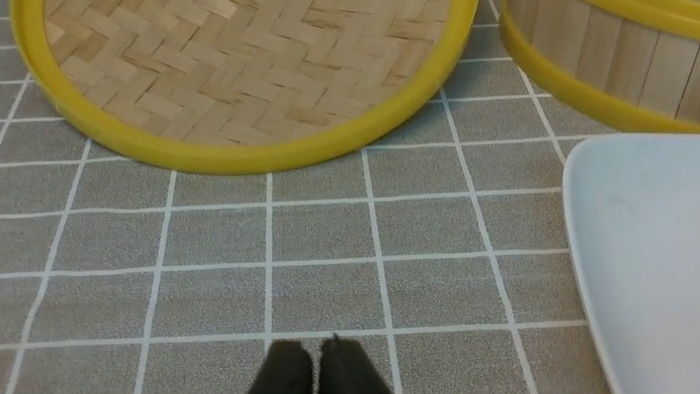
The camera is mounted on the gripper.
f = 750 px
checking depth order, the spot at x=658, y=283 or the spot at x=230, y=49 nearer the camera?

Should be the spot at x=658, y=283.

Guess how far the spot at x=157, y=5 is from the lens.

Approximately 412mm.

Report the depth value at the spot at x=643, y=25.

The depth is 353mm.

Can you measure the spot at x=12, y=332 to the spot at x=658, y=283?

Around 252mm, point to point.

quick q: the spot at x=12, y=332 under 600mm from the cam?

Yes.

